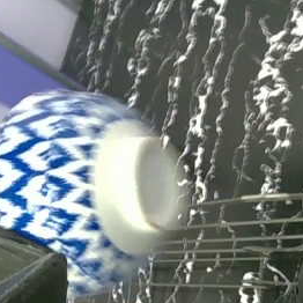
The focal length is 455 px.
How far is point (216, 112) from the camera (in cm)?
61.7
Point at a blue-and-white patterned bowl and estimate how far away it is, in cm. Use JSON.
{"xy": [80, 191], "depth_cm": 19.7}
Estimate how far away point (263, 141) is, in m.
0.557
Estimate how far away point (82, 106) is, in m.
0.215
